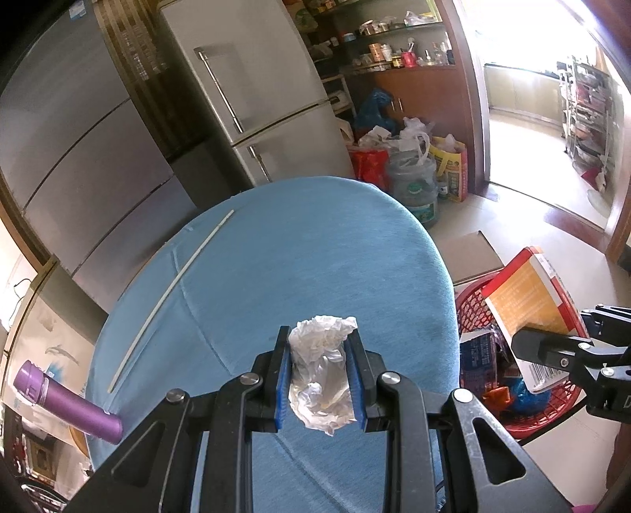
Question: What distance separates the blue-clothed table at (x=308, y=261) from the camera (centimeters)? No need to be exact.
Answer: 38 cm

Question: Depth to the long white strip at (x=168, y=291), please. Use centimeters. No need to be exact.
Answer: 47 cm

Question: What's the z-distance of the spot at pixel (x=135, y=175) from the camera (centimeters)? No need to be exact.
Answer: 59 cm

